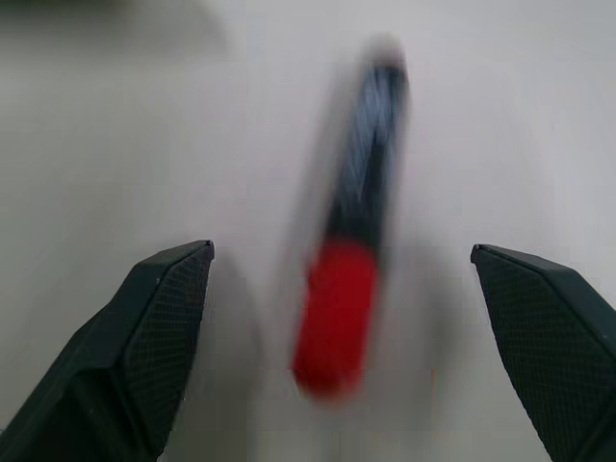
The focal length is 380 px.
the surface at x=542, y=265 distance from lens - 76 mm
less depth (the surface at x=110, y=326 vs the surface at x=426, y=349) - the surface at x=110, y=326
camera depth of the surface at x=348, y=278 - 95 mm
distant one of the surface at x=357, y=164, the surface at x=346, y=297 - the surface at x=357, y=164
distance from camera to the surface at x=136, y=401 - 60 mm
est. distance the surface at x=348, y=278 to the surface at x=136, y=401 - 54 mm
